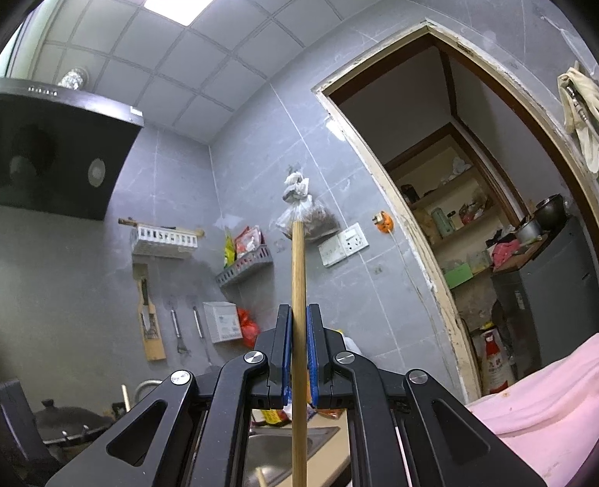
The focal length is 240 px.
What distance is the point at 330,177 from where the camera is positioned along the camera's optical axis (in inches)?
33.80

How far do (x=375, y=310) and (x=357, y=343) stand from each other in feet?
0.418

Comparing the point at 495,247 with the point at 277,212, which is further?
the point at 495,247

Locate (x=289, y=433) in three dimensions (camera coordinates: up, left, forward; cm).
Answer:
(-54.2, 2.5, 52.0)

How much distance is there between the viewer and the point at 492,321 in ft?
3.882

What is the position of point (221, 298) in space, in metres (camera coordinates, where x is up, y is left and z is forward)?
(-0.235, 0.335, 0.971)

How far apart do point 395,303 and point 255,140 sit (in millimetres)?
1005

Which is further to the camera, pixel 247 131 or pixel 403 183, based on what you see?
pixel 403 183

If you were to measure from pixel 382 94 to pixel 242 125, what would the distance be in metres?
1.036

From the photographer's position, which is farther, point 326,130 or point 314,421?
point 326,130

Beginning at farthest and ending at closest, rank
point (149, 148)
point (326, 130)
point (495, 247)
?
point (495, 247), point (149, 148), point (326, 130)

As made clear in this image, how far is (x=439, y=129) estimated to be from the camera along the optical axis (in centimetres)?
170.6

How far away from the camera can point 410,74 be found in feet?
4.034

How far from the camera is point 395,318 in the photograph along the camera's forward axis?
0.658 metres

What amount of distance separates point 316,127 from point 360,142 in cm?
22.6

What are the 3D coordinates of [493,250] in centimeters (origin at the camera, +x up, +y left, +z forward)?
(-3.8, -141.9, 129.9)

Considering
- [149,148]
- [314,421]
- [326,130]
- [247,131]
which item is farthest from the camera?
[247,131]

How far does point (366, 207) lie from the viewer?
2.512ft

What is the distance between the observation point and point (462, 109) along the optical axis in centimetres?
128.1

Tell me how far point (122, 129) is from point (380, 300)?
34.77 inches

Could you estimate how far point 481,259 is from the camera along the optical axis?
4.753ft

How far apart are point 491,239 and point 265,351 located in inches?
81.50

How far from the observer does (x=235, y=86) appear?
44.29 inches
